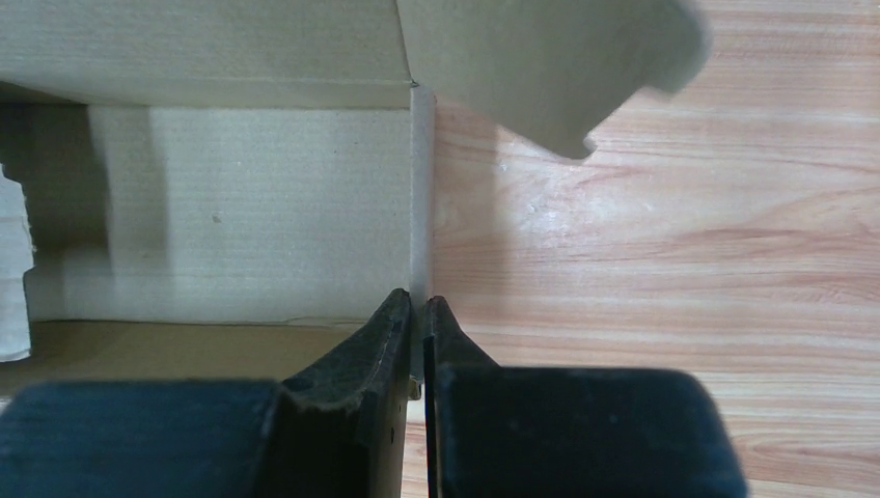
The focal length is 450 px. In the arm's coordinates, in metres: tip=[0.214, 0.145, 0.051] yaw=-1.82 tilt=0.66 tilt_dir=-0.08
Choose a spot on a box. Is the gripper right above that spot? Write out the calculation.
Box: at (218, 123)
Spot straight below the gripper: (434, 268)
Offset right in the picture ~ -0.085 m
Offset up in the picture ~ 0.060 m
Picture right, in the arm's axes = (cos(yaw), sin(yaw)) = (cos(-1.82), sin(-1.82)) = (-0.247, -0.969)
Picture up, in the arm's axes = (-sin(yaw), cos(yaw)) = (0.969, -0.247)
Move = offset right * picture right + offset up * picture up = -0.085 * (-0.247, -0.969) + 0.060 * (0.969, -0.247) = (0.079, 0.068) m
Target = tip + move = (0.214, 0.145) + (0.079, 0.068) = (0.293, 0.213) m
Length of the move = sqrt(0.079**2 + 0.068**2) = 0.104 m
Lined up (within 0.02 m)? 0.104 >= 0.02, so no
